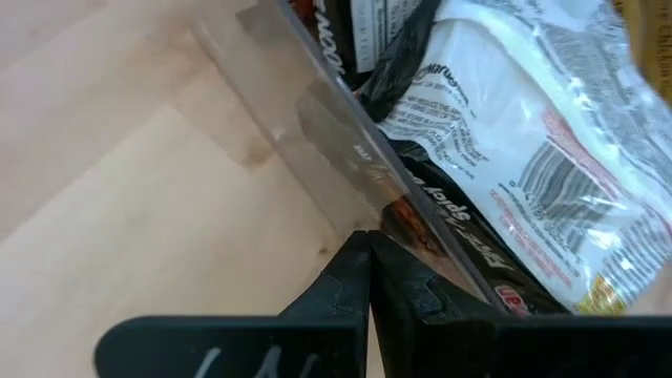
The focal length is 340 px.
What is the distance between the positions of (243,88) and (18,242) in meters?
0.099

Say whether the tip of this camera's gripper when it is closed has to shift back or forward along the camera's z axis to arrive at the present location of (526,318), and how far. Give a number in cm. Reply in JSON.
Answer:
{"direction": "back", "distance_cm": 7.4}

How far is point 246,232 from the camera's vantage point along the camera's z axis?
0.465 ft

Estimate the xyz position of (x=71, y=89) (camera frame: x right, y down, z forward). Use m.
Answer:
(-0.105, -0.040, 0.132)

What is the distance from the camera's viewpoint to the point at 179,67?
14.6 centimetres

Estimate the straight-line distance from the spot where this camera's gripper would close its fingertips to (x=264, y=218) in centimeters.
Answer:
5.5

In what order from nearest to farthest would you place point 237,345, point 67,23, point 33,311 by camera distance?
point 237,345, point 33,311, point 67,23

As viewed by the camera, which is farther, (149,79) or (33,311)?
(149,79)

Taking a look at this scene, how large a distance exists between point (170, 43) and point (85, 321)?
0.115 metres

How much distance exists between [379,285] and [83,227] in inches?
4.39

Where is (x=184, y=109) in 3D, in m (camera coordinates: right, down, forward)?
(-0.065, -0.035, 0.143)

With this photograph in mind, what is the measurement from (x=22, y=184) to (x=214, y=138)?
2.69 inches

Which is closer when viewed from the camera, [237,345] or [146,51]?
[237,345]

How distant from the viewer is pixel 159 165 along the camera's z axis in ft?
0.446

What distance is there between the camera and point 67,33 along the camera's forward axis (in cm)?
13.5

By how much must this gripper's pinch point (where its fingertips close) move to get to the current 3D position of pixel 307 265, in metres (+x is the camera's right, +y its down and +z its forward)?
(-0.024, 0.013, 0.038)

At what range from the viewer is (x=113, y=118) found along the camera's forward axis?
134 millimetres

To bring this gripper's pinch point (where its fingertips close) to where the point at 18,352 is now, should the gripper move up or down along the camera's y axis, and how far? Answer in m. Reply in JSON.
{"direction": "down", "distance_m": 0.034}

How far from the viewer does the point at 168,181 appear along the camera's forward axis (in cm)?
13.6

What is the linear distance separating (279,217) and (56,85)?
10.1 cm

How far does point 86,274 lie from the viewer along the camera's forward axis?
0.121 meters

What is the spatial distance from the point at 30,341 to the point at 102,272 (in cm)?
2.8

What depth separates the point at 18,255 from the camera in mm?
116

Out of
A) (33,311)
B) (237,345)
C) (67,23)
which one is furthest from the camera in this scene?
(67,23)

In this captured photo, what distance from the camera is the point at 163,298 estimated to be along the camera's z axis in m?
0.127

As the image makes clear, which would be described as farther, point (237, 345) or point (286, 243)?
point (286, 243)

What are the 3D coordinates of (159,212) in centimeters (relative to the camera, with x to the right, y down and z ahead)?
(-7.1, 0.8, 13.3)
